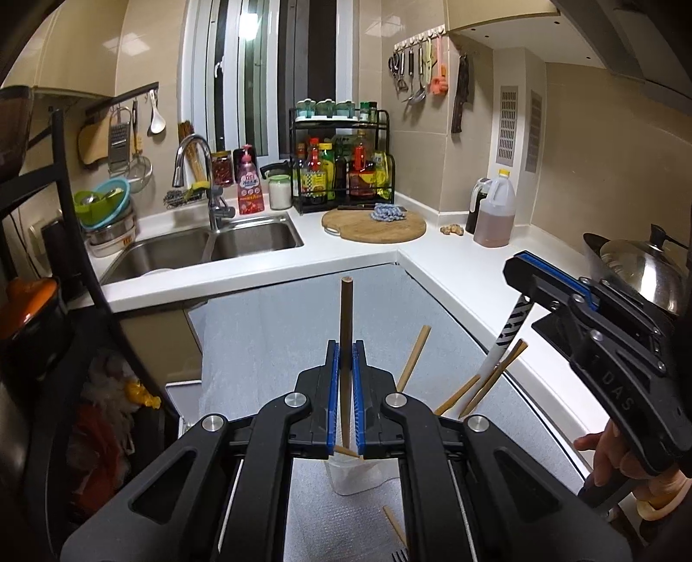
The z-distance from the camera to the surface at (500, 403) is 0.35 m.
In camera coordinates, the surface at (250, 282) has a depth of 0.61 m.
In camera coordinates, the surface at (424, 313) has a depth of 0.55 m.
